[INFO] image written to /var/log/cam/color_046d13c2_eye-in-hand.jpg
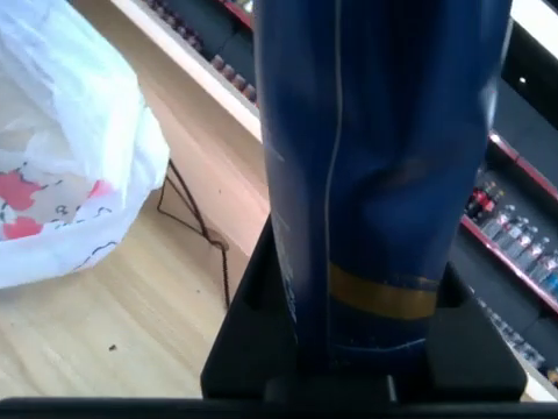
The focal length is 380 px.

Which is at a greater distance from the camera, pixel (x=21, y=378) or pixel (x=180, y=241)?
Pixel (x=180, y=241)
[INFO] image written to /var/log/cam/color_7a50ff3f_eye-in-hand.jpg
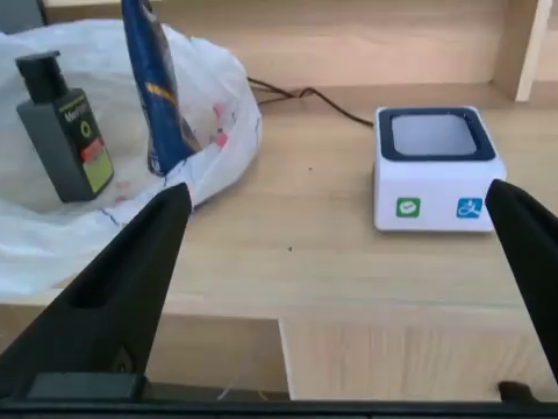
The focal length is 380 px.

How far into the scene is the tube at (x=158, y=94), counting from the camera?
32.3 cm
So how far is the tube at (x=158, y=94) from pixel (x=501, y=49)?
53.0 cm
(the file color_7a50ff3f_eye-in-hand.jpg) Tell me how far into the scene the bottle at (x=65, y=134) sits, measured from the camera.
37.1 cm
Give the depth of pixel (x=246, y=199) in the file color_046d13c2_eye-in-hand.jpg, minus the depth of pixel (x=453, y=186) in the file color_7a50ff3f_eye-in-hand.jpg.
31.3 cm
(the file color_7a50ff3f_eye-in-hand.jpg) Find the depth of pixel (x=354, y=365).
29.7 cm
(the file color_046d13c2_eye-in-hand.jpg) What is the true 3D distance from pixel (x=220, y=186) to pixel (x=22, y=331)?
36.5 cm
